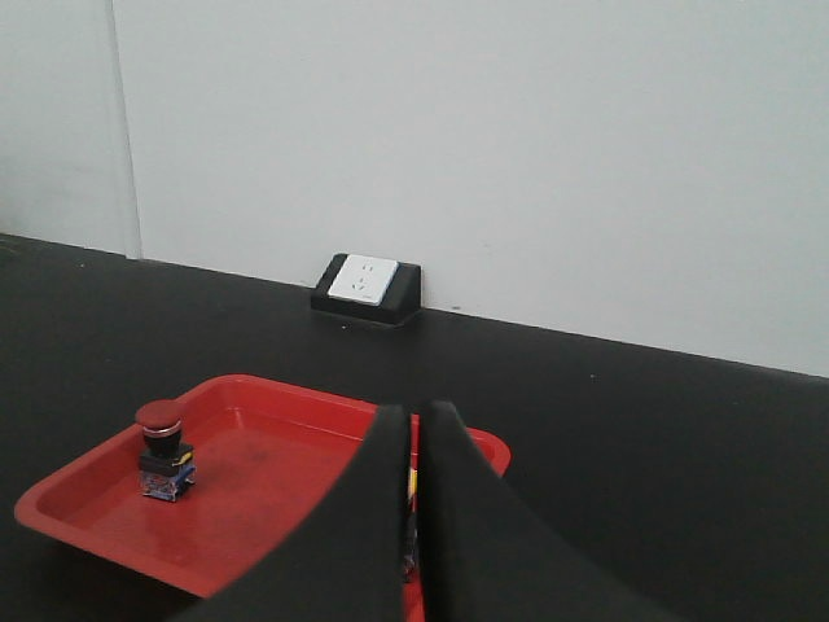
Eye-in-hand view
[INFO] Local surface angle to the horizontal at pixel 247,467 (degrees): 1
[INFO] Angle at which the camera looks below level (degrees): 21
